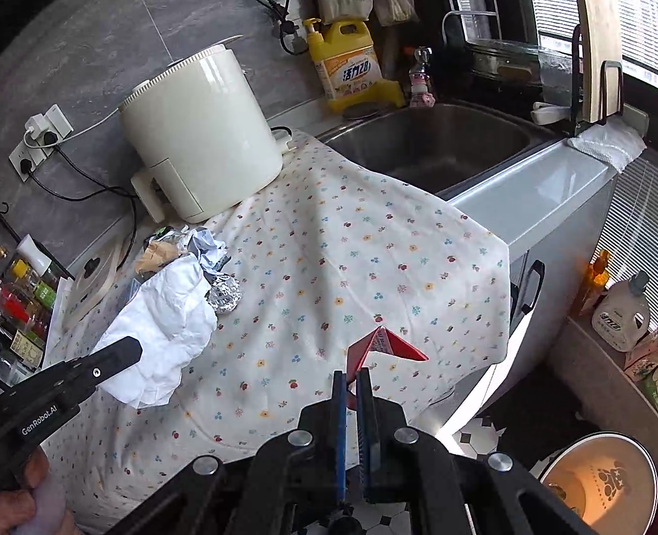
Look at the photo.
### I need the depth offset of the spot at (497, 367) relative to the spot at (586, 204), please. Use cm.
23.4cm

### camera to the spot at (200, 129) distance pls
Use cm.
38.2cm

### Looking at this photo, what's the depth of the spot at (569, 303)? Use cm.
60.4cm

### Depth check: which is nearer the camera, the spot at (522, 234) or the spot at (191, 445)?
the spot at (191, 445)

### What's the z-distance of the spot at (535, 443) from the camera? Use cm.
75.2cm

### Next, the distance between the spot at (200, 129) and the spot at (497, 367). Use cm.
72.2cm

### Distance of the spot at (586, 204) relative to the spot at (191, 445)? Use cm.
60.0cm

